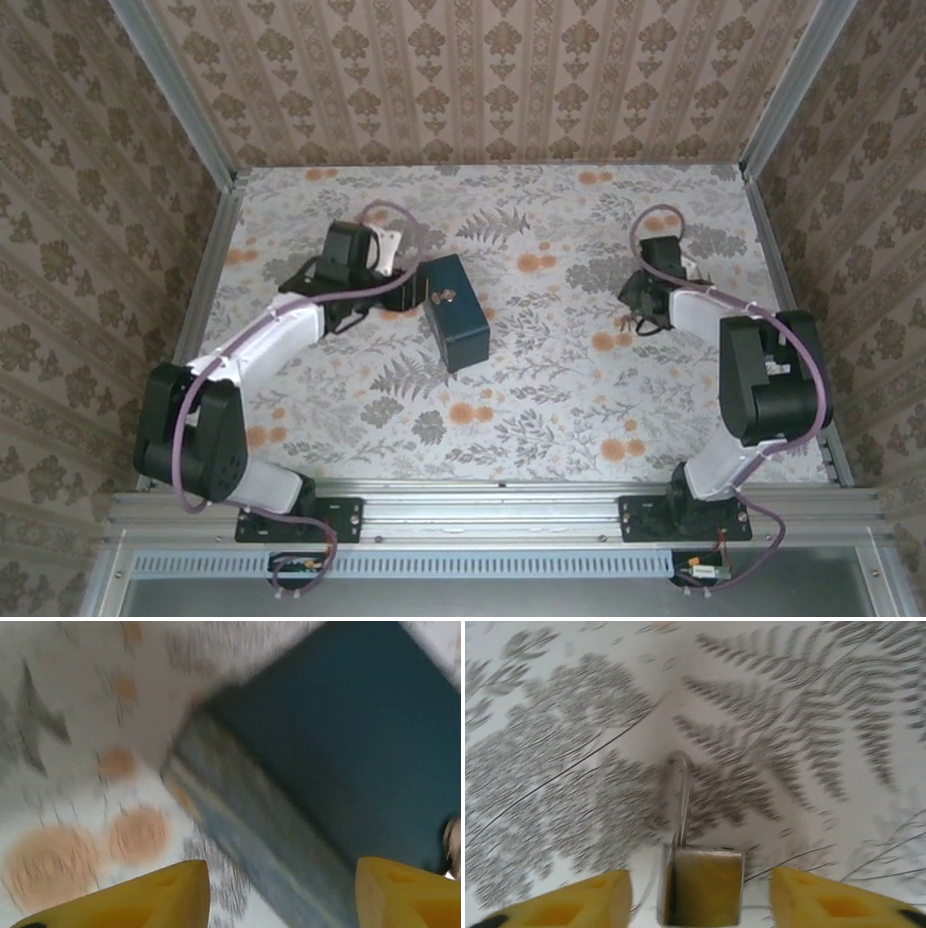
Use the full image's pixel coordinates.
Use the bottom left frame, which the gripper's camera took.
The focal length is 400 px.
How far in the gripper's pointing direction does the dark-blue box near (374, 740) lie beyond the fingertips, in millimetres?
34 mm ahead.
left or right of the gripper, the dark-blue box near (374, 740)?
I'm going with right.
